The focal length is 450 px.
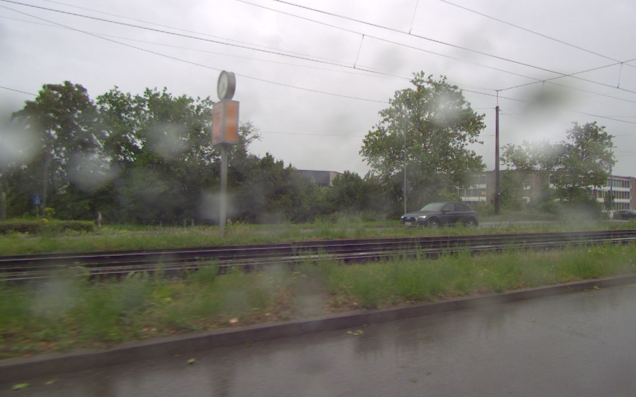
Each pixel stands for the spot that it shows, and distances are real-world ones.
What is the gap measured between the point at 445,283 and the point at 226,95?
33.0 feet

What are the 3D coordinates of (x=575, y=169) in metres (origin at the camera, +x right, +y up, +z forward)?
(30.84, 3.38, 53.74)

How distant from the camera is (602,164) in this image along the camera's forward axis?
2126 inches

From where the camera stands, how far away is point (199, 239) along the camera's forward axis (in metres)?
13.2

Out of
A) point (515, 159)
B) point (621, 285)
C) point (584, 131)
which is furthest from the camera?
point (584, 131)

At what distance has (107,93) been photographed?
38452mm

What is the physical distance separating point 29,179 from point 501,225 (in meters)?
35.7

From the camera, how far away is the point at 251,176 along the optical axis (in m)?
37.7

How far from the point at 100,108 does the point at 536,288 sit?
36374mm

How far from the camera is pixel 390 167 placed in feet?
136

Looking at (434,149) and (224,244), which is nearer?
(224,244)

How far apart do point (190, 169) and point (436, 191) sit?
983 inches

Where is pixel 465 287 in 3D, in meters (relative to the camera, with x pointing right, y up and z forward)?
(2.17, -1.26, 6.58)

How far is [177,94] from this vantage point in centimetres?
3877

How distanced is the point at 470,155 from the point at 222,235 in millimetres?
31226

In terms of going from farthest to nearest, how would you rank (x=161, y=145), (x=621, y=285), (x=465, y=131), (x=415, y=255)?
(x=465, y=131) → (x=161, y=145) → (x=621, y=285) → (x=415, y=255)

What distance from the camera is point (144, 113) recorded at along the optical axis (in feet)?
146

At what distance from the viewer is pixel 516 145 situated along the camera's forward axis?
4991 centimetres

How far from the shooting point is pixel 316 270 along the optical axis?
6.89m

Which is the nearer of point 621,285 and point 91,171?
point 621,285

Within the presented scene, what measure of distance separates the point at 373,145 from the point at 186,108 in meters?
18.3

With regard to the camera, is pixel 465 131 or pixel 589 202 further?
pixel 589 202

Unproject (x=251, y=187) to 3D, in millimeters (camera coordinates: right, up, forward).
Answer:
(-6176, 996, 41358)
